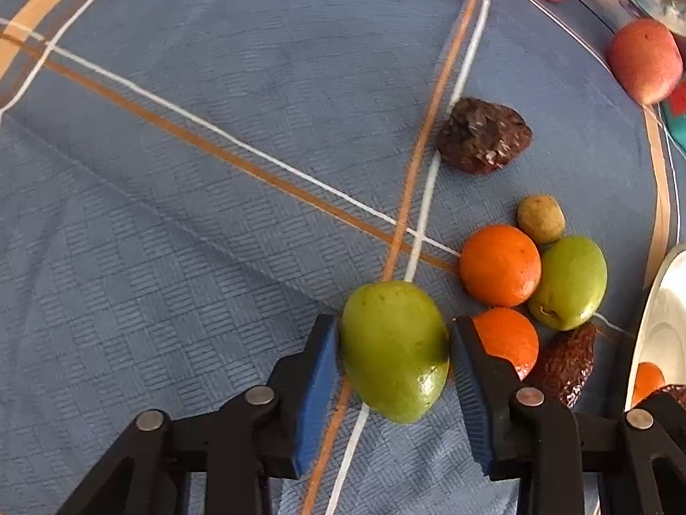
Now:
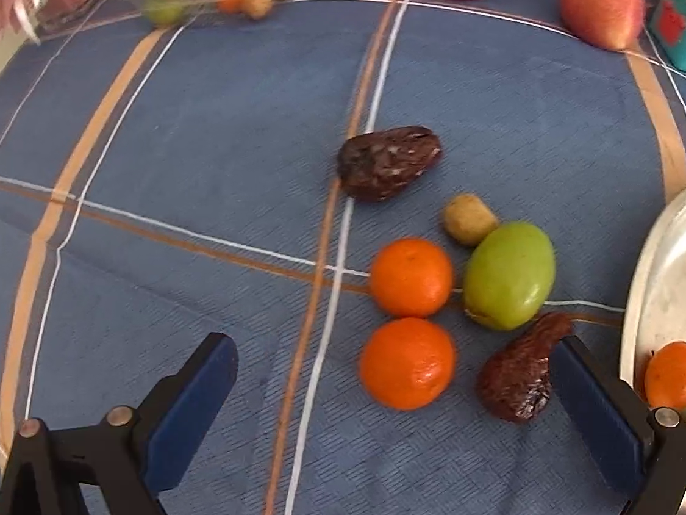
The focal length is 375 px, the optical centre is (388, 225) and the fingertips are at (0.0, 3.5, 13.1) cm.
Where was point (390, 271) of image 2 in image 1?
[506, 259]
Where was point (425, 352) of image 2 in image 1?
[525, 345]
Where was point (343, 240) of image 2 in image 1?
[426, 204]
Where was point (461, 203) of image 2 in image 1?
[545, 204]
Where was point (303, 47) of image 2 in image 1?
out of view
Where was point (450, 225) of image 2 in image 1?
[530, 220]
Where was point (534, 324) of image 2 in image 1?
[580, 329]
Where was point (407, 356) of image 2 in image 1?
[516, 347]
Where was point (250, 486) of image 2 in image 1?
[294, 480]
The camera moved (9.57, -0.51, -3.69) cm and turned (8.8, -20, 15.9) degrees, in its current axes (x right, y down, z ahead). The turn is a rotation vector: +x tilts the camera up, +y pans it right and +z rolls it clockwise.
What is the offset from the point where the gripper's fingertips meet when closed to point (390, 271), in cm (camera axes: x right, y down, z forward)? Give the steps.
Match in image 1: (506, 259)
Lens distortion: small
Corrected for the turn = (506, 259) rotated by (-8.8, 20, -15.9) degrees = (694, 269)
Parallax in x = 694 − 390 = 304 px
Pixels from centre = 694 − 388 = 306 px
Depth = (focal length × move right − pixels from centre × move ahead) ÷ parallax = (375 × 9.57 − 306 × (-3.69)) ÷ 304 = (3588.75 − (-1129.14)) ÷ 304 = 4717.89 ÷ 304 = 15.5 cm
Right of the camera = (x − centre x) × depth ÷ focal length = (390 − 388) × 15.5 ÷ 375 = 0.1 cm
Down from the camera = (y − centre y) × depth ÷ focal length = (271 − 225) × 15.5 ÷ 375 = 1.9 cm
Offset = (right, down, depth) − fingertips = (0.1, 1.9, 15.5) − (0.0, 3.5, 13.1) = (0.1, -1.6, 2.4) cm
Between the fingers? no
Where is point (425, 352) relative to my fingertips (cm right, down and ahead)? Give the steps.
Match in image 1: (525, 345)
Lens distortion: large, but it has little effect on this depth
Corrected for the turn = (525, 345) rotated by (-8.8, 20, -15.9) degrees = (770, 373)
Parallax in x = 770 − 425 = 345 px
Pixels from centre = 770 − 388 = 382 px
Depth = (focal length × move right − pixels from centre × move ahead) ÷ parallax = (375 × 9.57 − 382 × (-3.69)) ÷ 345 = (3588.75 − (-1409.58)) ÷ 345 = 4998.33 ÷ 345 = 14.5 cm
Right of the camera ≈ 1.5 cm
Down from the camera ≈ 5.2 cm
Offset = (right, down, depth) − fingertips = (1.5, 5.2, 14.5) − (0.0, 3.5, 13.1) = (1.5, 1.7, 1.4) cm
Between the fingers? no
